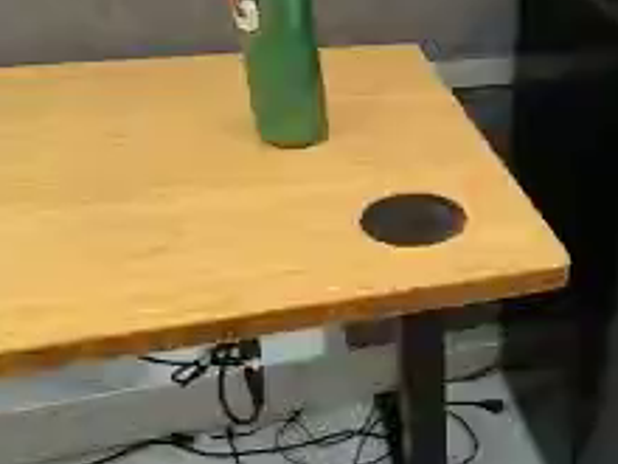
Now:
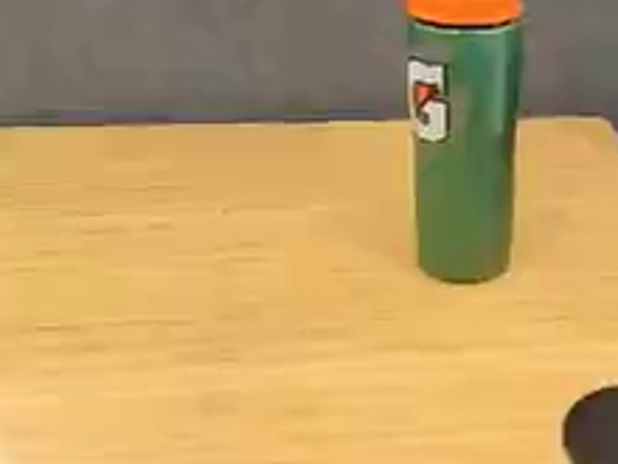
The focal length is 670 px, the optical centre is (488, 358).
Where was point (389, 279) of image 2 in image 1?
[234, 151]
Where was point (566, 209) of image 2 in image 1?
[377, 101]
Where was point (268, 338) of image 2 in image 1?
[141, 187]
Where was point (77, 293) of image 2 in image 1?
out of view
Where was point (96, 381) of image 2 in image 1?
[8, 218]
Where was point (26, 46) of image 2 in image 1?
out of view
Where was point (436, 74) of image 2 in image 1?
out of view
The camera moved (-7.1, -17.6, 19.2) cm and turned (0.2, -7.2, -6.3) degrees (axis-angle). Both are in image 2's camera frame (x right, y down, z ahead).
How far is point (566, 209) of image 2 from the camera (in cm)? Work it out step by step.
In image 1: (377, 101)
Lens distortion: small
Without the rotation = (377, 101) rotated by (-0.2, 7.2, 6.3) degrees = (490, 100)
Parallax in y = 100 - 209 = -109 px
Pixels from centre = 100 - 358 = -258 px
Depth = (focal length * move down - pixels from centre * move ahead) / parallax = (670 * (-17.6) - (-258) * 19.2) / (-109) = (-11792 - (-4953.6)) / (-109) = -6838.4 / (-109) = 62.7 cm
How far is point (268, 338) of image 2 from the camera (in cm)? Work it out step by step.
In image 1: (141, 187)
Lens distortion: small
Without the rotation = (141, 187) rotated by (-0.2, 7.2, 6.3) degrees = (261, 168)
Parallax in y = 168 - 338 = -170 px
Pixels from centre = 168 - 358 = -190 px
Depth = (focal length * move down - pixels from centre * move ahead) / parallax = (670 * (-17.6) - (-190) * 19.2) / (-170) = (-11792 - (-3648)) / (-170) = -8144 / (-170) = 47.9 cm
